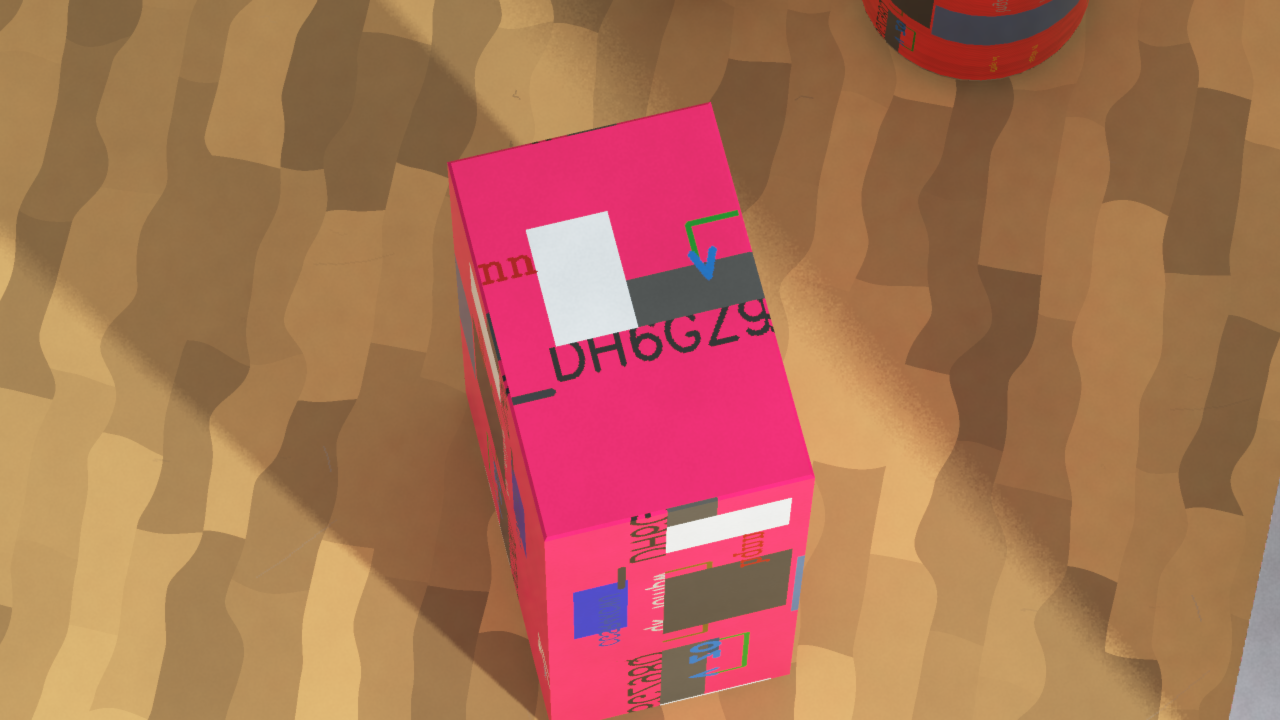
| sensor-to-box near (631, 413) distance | 3.7 feet. |
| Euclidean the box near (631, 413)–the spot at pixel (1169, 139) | 0.9 feet. |
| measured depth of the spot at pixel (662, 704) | 4.2 feet. |
